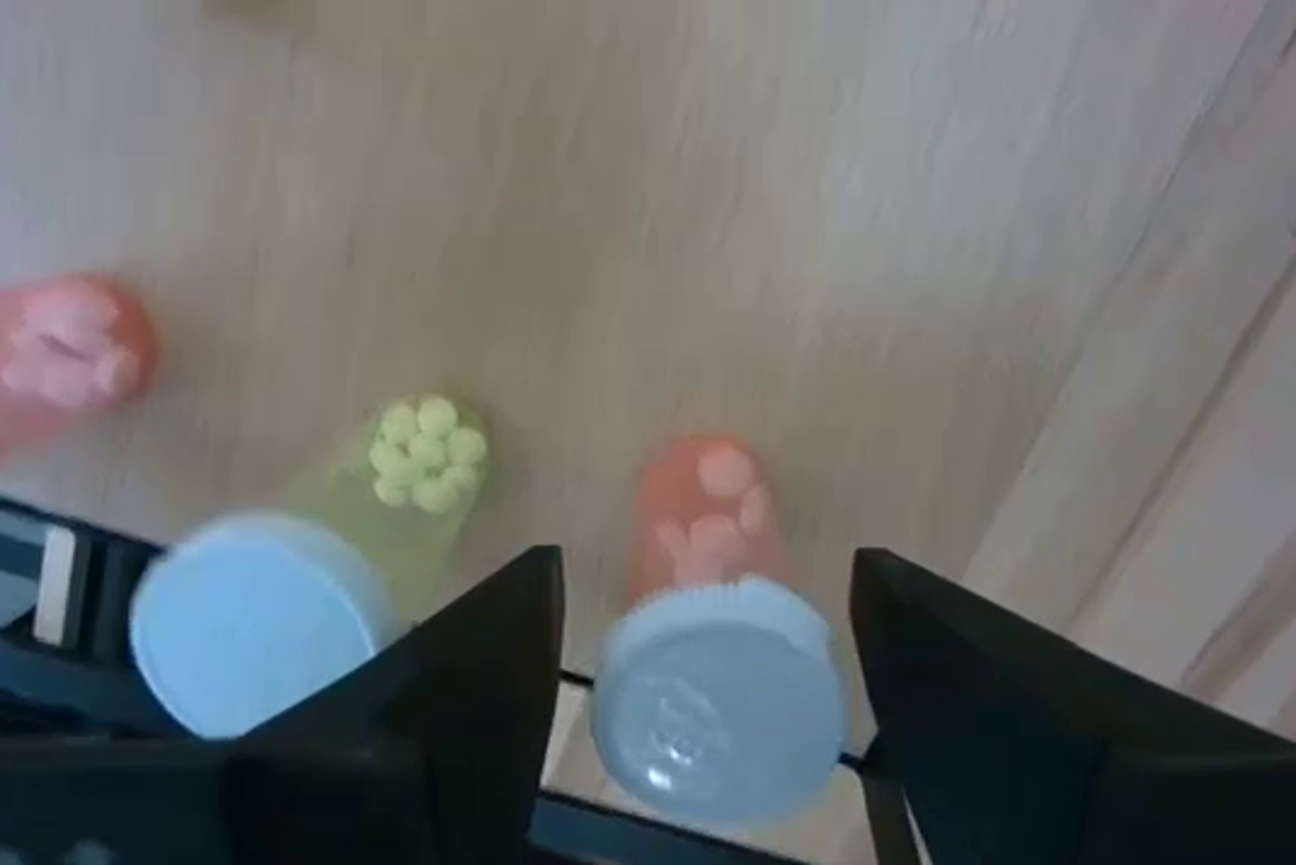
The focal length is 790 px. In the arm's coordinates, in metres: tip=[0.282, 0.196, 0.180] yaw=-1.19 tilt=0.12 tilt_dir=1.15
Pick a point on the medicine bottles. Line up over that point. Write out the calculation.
Medicine bottles: at (703, 633)
Where the gripper would land: (711, 580)
Offset right in the picture ≈ -0.001 m
Offset up in the picture ≈ 0.009 m, after correcting for the viewing angle (in raw pixels, the point is below the landing spot)
Picture right, in the arm's axes = (cos(yaw), sin(yaw)) = (cos(-1.19), sin(-1.19)) = (0.372, -0.928)
Picture up, in the arm's axes = (-sin(yaw), cos(yaw)) = (0.928, 0.372)
Move = offset right · picture right + offset up · picture up = -0.001 · (0.372, -0.928) + 0.009 · (0.928, 0.372) = (0.008, 0.004) m
New position = tip + move = (0.282, 0.196) + (0.008, 0.004) = (0.290, 0.200) m
Distance to move = √(0.008² + 0.004²) = 0.009 m
Lined up before moving (within 0.02 m)? 0.009 < 0.02, so yes
